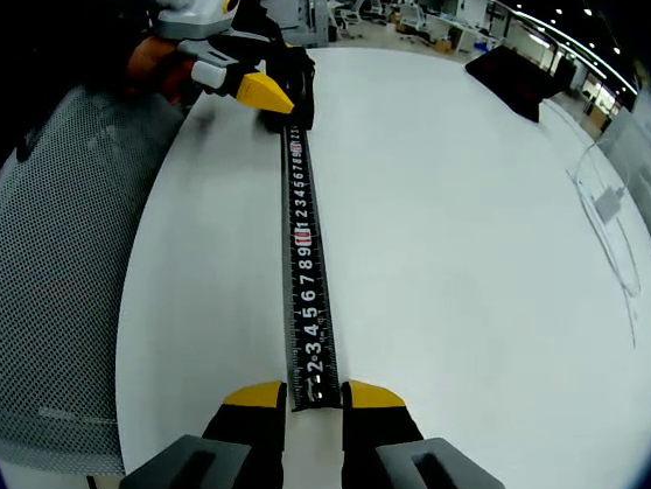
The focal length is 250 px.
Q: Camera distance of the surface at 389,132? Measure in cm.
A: Approx. 24.1 cm.
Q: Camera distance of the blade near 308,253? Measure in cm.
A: Approx. 15.3 cm.
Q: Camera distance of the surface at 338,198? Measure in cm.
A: Approx. 19.3 cm.
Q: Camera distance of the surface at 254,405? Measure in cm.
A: Approx. 7.4 cm.
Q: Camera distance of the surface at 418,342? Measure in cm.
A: Approx. 13.9 cm.
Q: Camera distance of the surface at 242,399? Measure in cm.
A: Approx. 7.6 cm.
